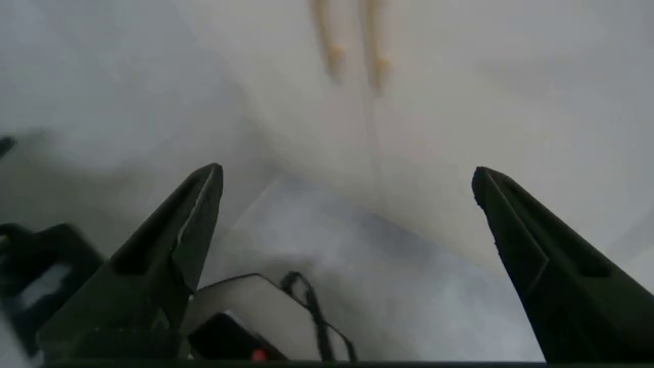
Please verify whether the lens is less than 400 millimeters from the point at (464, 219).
no

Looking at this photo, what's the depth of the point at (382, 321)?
about 834 millimeters

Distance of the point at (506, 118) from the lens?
about 443 millimeters

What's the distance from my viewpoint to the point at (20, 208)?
about 620 millimeters

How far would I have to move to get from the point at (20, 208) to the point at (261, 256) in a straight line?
about 572 millimeters

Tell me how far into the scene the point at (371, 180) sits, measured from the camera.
about 817 millimeters

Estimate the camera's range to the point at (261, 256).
about 1015 millimeters

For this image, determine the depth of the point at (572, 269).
about 79 millimeters

